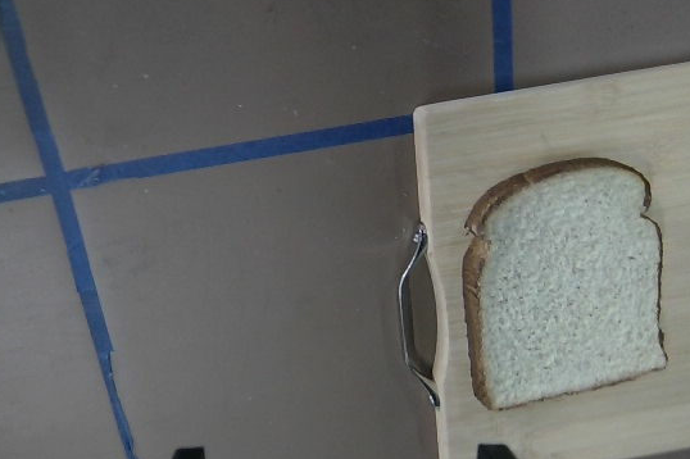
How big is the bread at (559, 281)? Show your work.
Physical size ≈ 11.1 cm
Endpoints: (464, 291), (659, 271)
Size in the image = √((659 - 464)² + (291 - 271)²) = 196 px
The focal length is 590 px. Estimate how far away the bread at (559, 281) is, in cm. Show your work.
Depth = focal length × physical size / size in the image = 590 × 11.1 / 196 = 33.4 cm
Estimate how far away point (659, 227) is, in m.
0.33
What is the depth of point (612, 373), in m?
0.35
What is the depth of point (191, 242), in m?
0.33
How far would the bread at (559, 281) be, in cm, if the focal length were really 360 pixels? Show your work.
Depth = focal length × physical size / size in the image = 360 × 11.1 / 196 = 20.4 cm
